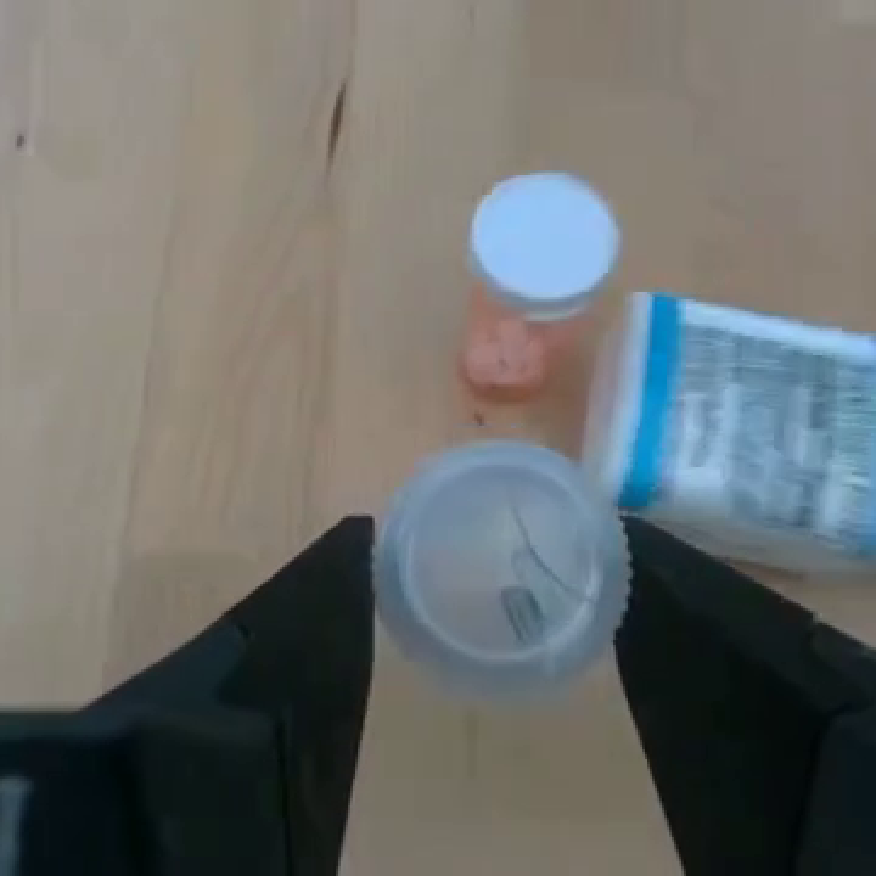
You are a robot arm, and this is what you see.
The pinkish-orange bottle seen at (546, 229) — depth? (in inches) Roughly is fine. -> 6
